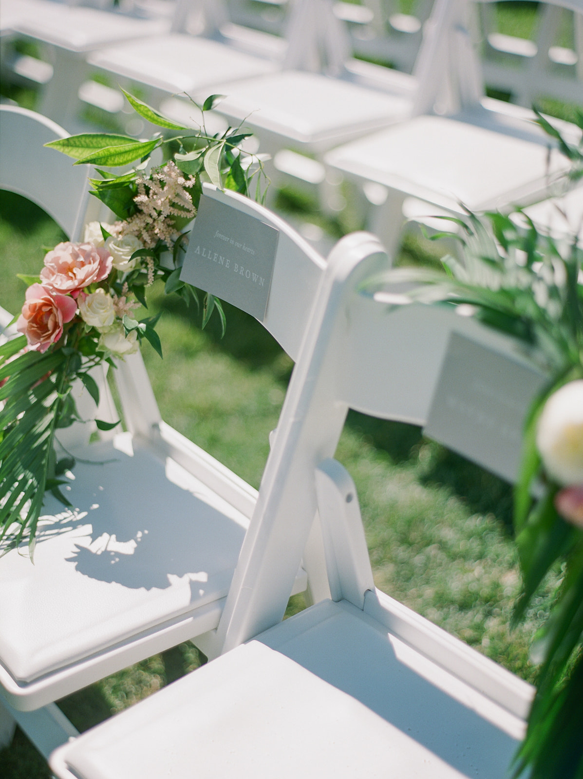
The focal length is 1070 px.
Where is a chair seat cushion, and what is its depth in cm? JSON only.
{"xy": [454, 160], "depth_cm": 230.2}
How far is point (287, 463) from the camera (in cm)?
127.8
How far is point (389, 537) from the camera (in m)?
2.098
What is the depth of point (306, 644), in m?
1.320
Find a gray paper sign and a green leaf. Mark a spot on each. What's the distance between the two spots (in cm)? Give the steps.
Gray paper sign: pixel (483, 404), depth ≈ 109.5 cm
Green leaf: pixel (88, 143), depth ≈ 141.6 cm
Gap across the image ≈ 57.6 cm
Depth gap = 141.6 − 109.5 = 32.1 cm
Distance = √(gap across the image² + depth gap²) = √(57.6² + 32.1²) = 65.9 cm
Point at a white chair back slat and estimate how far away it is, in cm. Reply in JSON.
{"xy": [285, 272], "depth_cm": 130.9}
